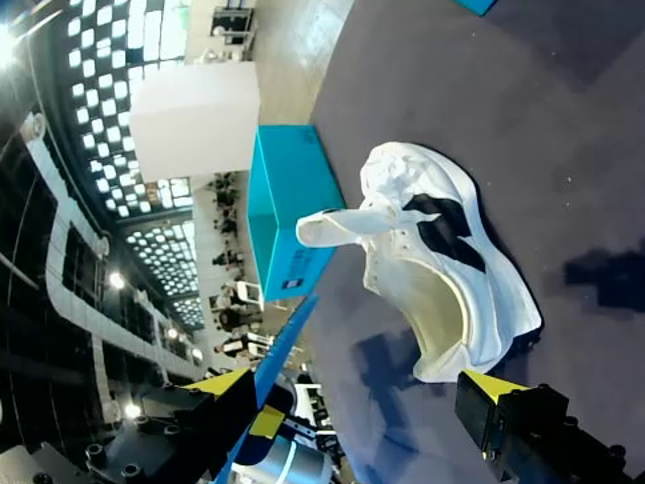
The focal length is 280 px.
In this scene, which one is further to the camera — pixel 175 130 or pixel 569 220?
pixel 175 130

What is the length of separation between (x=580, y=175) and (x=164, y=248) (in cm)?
819.5

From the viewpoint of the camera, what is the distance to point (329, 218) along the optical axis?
219mm

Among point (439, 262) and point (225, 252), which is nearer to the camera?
point (439, 262)

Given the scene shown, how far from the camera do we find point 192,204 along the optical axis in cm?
719.4

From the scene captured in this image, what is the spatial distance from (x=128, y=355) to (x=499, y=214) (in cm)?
750.2

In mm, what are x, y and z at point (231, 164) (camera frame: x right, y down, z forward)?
(-2117, -1794, 6074)

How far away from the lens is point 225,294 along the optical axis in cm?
648.1

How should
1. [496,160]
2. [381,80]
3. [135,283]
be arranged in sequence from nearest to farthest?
1. [496,160]
2. [381,80]
3. [135,283]

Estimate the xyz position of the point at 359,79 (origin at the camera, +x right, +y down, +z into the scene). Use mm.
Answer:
(56, -295, 443)

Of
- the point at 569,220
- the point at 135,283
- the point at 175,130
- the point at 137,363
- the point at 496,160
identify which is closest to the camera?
the point at 569,220

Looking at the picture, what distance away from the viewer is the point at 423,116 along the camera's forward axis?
315 millimetres

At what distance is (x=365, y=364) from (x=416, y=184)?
1.349 feet

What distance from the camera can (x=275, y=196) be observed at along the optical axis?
50.6cm

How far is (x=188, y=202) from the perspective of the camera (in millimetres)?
7110

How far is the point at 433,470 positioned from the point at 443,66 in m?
0.615

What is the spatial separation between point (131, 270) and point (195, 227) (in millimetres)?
2280

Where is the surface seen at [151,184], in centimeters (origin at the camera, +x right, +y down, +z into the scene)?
(-433.9, -153.1, 604.7)

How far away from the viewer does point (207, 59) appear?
535.5 cm

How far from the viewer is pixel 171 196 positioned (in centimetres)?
663.4

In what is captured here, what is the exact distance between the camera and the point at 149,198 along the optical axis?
6317 millimetres

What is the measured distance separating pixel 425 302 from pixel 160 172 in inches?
257.94

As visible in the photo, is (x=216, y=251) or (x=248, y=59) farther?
(x=216, y=251)
